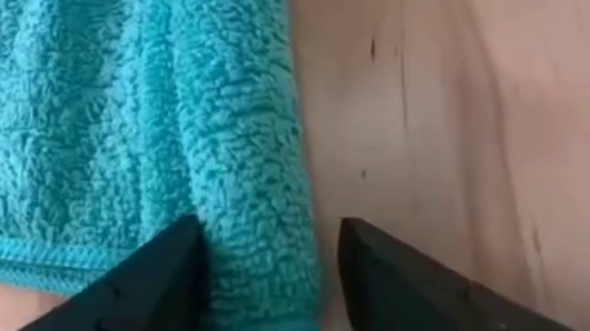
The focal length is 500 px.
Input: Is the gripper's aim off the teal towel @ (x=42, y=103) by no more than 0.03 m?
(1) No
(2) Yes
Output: 1
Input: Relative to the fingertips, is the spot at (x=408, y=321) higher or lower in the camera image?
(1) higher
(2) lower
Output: 2
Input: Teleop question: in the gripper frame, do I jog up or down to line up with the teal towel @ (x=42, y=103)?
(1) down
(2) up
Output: 2
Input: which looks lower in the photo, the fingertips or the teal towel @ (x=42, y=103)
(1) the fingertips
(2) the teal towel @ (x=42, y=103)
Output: 1
